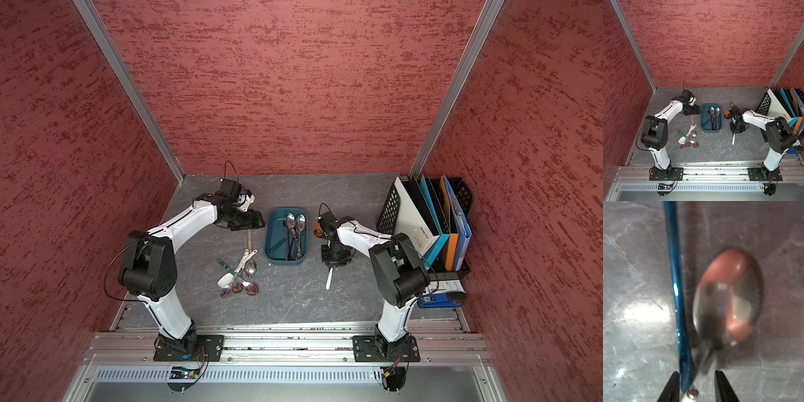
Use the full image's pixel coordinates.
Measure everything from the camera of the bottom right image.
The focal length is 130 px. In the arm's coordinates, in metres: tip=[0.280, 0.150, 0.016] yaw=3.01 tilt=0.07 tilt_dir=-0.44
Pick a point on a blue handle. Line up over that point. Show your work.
Blue handle: pixel (676, 281)
Going straight down, the gripper lands at: (698, 368)
Offset right in the image ≈ -0.014 m
Offset up in the image ≈ 0.066 m
Image right, in the arm's axes = (cos(yaw), sin(yaw)) = (cos(3.01), sin(3.01)) = (-0.991, 0.131)
Image up, in the arm's axes = (-sin(yaw), cos(yaw)) = (-0.131, -0.991)
Move = offset right × image right + offset up × image up = -0.014 × (-0.991, 0.131) + 0.066 × (-0.131, -0.991) = (0.005, -0.067) m
New position = tip + move = (0.280, 0.150) + (0.005, -0.067) = (0.285, 0.083) m
Distance to move = √(0.005² + (-0.067)²) = 0.067 m
Already lined up (within 0.02 m)? 0.067 ≥ 0.02, so no
